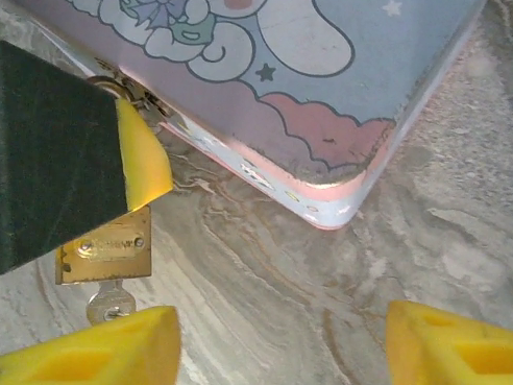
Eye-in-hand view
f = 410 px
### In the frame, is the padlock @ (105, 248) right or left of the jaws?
left

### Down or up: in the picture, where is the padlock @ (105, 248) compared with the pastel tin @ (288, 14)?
down

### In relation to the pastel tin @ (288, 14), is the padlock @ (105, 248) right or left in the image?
left

